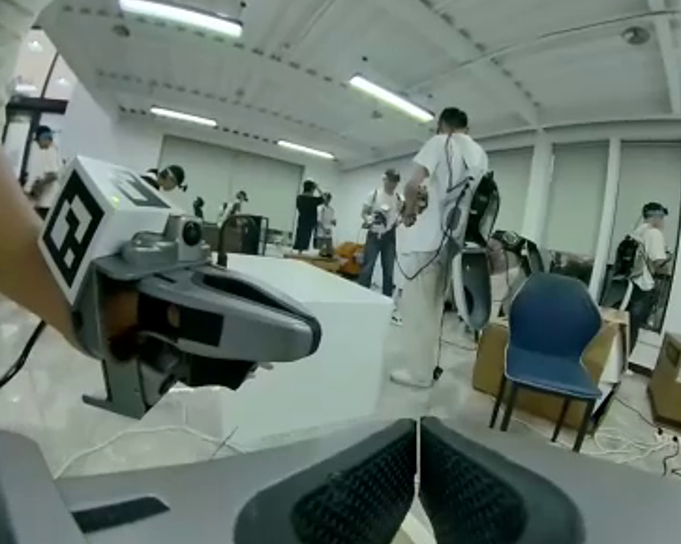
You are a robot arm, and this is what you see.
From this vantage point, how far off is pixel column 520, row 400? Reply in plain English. 1.34 m or so.
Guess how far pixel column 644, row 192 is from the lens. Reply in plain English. The depth is 1.88 m.
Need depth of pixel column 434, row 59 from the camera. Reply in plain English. Estimated at 2.55 m.
